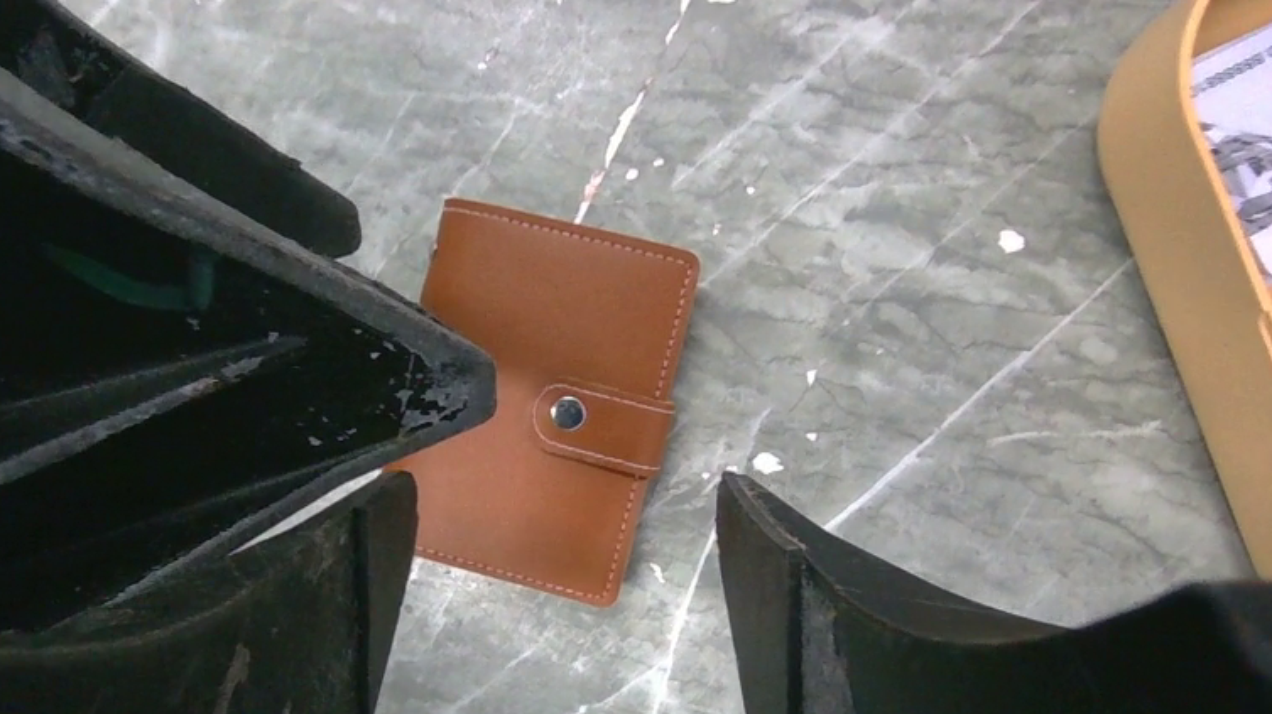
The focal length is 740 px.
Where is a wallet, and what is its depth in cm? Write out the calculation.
Pixel: (561, 294)
Edges: (495, 577), (578, 227)
Size in pixels = √((578 − 495)² + (577 − 227)²) = 360 px
True size ≈ 10.3 cm
Distance = focal length × true size / size in pixels = 740 × 10.3 / 360 = 21.2 cm
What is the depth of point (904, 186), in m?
0.214
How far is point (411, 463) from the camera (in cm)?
21.6
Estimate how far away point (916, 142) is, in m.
0.214
